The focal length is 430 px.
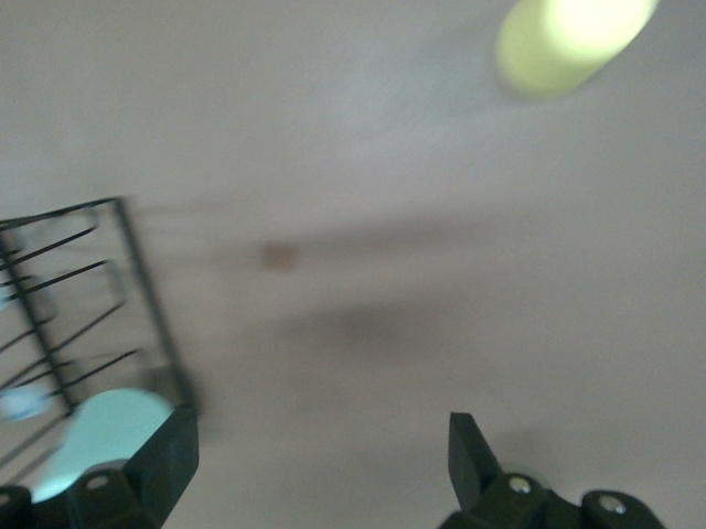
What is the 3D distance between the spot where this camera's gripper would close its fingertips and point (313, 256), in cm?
21.8

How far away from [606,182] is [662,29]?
0.110m

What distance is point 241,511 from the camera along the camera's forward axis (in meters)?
0.445

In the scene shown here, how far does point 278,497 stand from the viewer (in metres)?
0.436

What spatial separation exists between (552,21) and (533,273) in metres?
0.188

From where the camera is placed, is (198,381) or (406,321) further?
(198,381)

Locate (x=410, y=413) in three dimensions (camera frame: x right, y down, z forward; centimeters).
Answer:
(5.1, 13.8, 39.8)

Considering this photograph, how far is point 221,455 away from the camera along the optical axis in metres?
0.430

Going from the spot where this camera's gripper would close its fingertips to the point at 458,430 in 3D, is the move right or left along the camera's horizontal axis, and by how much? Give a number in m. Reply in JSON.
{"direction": "right", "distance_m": 0.043}

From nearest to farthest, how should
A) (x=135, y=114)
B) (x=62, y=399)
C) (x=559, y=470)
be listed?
(x=135, y=114)
(x=559, y=470)
(x=62, y=399)

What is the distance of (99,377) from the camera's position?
1.377 feet

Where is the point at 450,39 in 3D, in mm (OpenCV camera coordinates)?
(71, -170, 317)

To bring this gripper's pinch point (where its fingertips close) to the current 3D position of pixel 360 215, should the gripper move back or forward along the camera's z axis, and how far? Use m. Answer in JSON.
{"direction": "forward", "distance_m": 0.193}

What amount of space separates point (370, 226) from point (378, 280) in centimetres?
4.8

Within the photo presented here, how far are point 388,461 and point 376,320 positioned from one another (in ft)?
0.482

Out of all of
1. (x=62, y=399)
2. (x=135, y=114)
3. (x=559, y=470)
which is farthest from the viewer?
(x=62, y=399)

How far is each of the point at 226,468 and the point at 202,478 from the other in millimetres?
31

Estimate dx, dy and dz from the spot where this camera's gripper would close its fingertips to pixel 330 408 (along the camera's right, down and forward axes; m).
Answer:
(-0.013, 0.075, 0.241)

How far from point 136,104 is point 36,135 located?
3.78 inches

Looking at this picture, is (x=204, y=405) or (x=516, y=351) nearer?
(x=516, y=351)

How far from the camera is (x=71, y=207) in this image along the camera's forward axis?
1.232ft

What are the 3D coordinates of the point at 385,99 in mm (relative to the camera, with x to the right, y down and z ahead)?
(23, -130, 332)

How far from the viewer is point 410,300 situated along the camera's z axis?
0.370m

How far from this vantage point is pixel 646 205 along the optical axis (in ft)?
1.088

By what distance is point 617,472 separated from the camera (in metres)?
0.391

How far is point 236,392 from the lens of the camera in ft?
1.347

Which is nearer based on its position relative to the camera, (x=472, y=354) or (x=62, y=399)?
(x=472, y=354)
